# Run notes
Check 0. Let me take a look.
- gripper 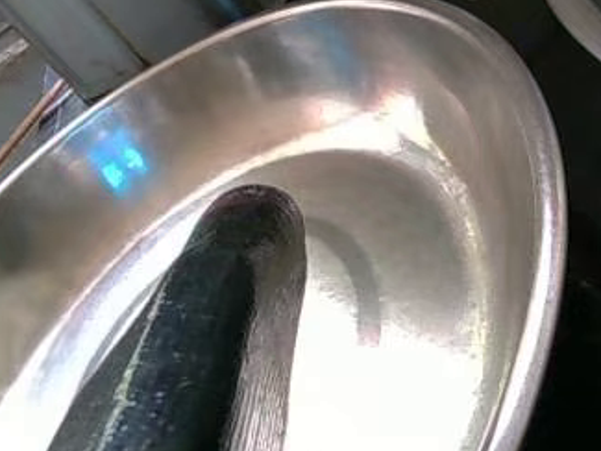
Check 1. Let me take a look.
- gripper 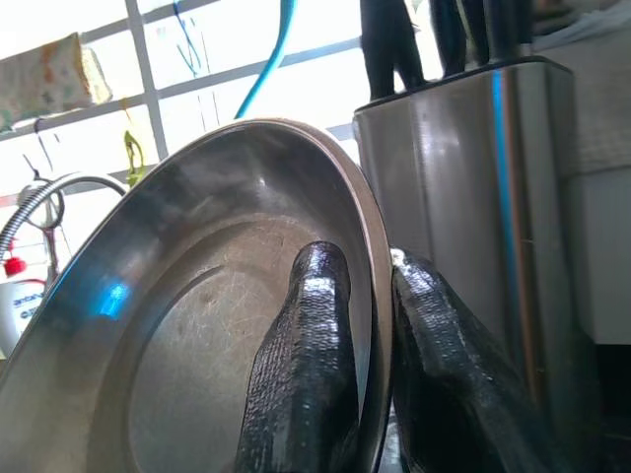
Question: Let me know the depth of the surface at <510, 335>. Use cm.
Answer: Roughly 20.9 cm

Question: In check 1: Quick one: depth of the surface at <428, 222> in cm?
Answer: Roughly 22.0 cm

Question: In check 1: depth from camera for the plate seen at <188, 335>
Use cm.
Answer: Roughly 16.8 cm

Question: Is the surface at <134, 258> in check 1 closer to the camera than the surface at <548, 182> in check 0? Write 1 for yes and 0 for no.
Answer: 0

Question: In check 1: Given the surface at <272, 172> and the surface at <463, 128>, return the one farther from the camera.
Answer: The surface at <463, 128>

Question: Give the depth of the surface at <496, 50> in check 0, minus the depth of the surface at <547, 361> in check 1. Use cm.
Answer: -7.4 cm

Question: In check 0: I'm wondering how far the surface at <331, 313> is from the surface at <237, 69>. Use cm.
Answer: Roughly 7.9 cm

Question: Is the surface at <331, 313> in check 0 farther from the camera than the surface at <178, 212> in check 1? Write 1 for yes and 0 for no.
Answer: 0

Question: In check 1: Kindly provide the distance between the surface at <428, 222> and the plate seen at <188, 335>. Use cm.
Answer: Roughly 13.7 cm

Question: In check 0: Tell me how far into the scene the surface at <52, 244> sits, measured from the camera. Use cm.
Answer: Roughly 22.2 cm

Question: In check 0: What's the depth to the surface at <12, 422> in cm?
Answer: Roughly 20.8 cm

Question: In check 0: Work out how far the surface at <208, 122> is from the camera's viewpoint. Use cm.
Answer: Roughly 21.3 cm

